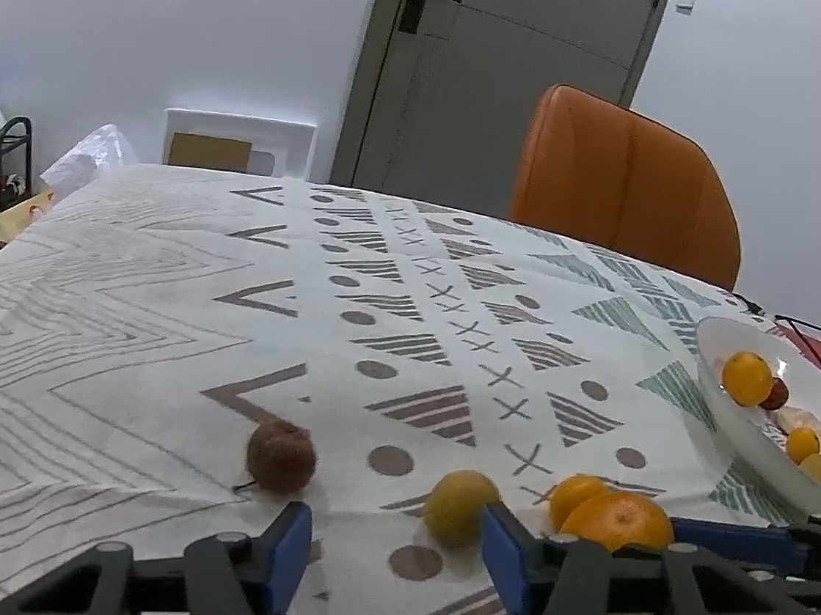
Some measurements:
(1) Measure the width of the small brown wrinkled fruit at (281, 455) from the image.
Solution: Somewhere near 0.9 inches.
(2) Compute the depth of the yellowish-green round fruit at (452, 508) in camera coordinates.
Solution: Somewhere near 7.1 inches.
